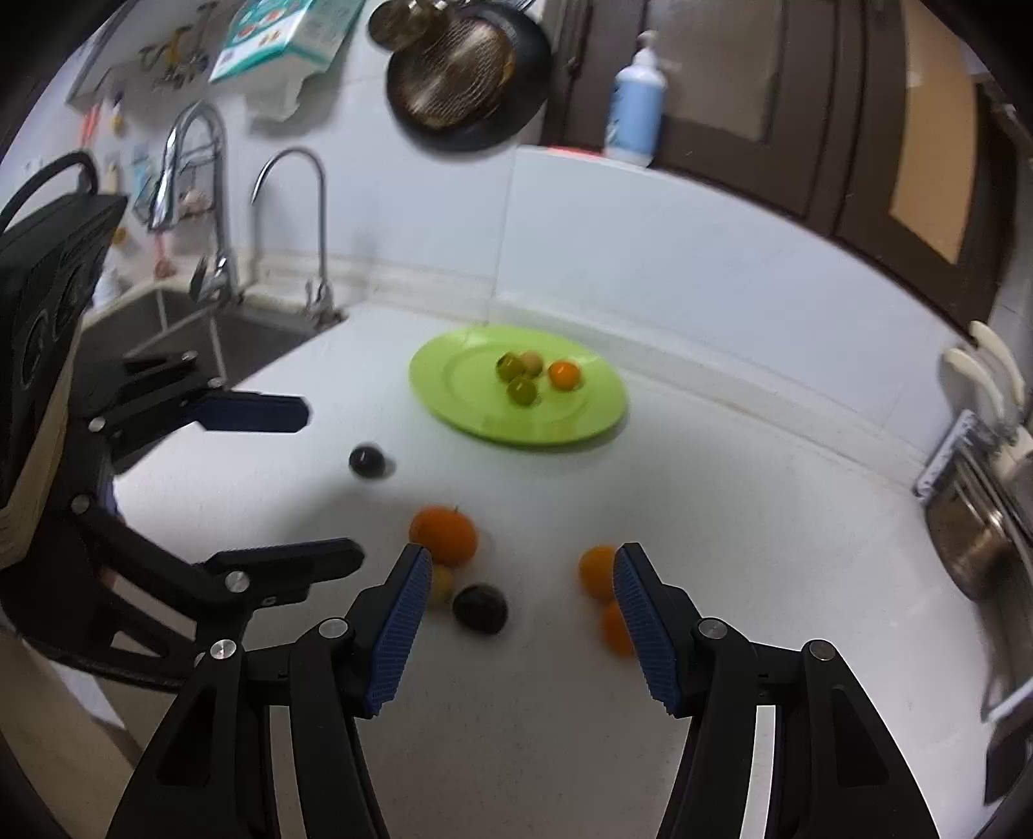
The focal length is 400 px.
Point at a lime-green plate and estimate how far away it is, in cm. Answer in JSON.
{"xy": [453, 380], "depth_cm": 39.2}
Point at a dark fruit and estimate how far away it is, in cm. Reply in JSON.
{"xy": [478, 607], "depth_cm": 19.5}
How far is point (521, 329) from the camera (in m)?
0.48
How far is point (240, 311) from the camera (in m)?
0.53
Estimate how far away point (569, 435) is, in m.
0.33
